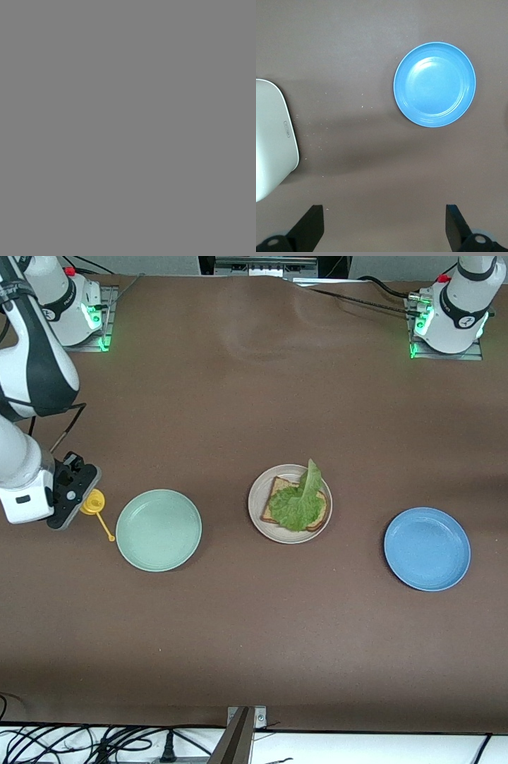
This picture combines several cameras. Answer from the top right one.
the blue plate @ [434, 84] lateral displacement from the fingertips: right by 10cm
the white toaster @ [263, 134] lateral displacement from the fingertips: left by 23cm
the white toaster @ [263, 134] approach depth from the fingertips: 21cm
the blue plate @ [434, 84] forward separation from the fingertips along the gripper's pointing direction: 35cm
